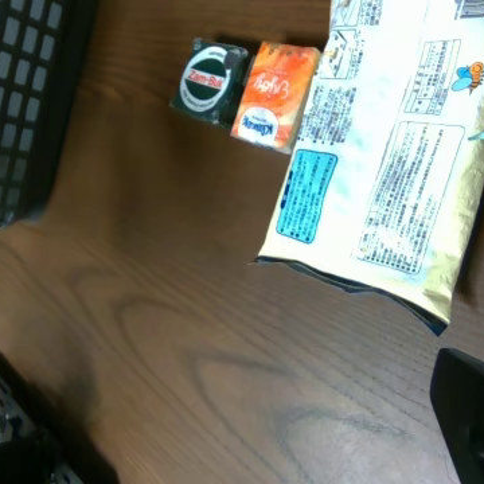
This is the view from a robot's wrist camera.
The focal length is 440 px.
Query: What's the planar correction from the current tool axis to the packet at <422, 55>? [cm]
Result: Right by 12.6 cm, then up by 6.4 cm
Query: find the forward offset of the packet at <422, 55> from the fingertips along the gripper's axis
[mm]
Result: Roughly 193 mm
